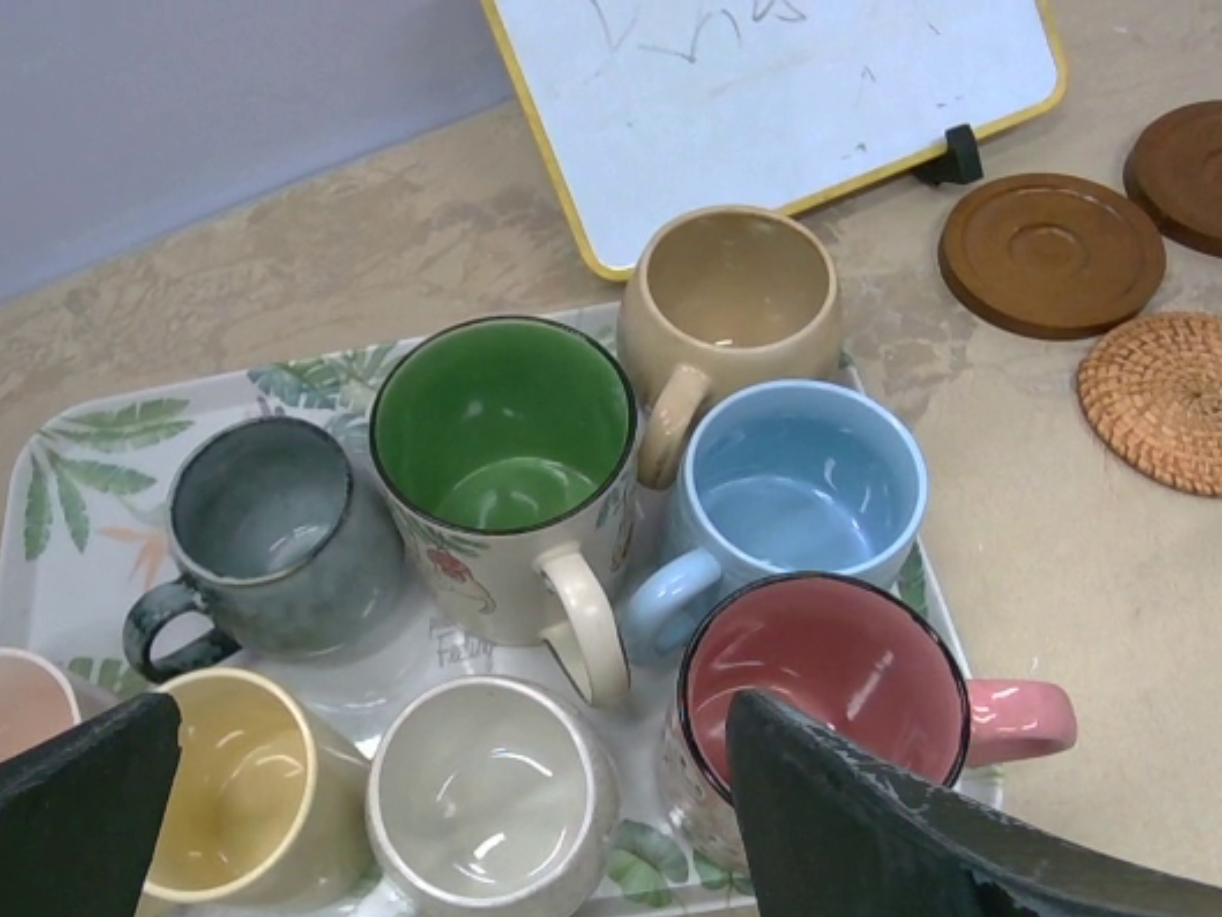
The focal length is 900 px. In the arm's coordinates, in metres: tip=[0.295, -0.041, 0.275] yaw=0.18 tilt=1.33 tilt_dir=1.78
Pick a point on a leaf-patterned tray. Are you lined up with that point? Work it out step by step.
Leaf-patterned tray: pixel (84, 548)
Spot straight below the gripper: (543, 880)
Gap right in the image ≈ -0.245 m
Gap up in the image ≈ 0.187 m
Image right, in the arm's axes = (cos(yaw), sin(yaw)) = (cos(0.18), sin(0.18)) = (0.984, 0.179)
Image up, in the arm's axes = (-sin(yaw), cos(yaw)) = (-0.179, 0.984)
Move = gap right * image right + gap up * image up = -0.245 * (0.984, 0.179) + 0.187 * (-0.179, 0.984) = (-0.275, 0.140) m
Target = tip + move = (0.295, -0.041) + (-0.275, 0.140) = (0.020, 0.099) m
Length of the move = sqrt((-0.275)^2 + 0.140^2) = 0.309 m
Lined up (within 0.02 m)? 0.309 >= 0.02, so no
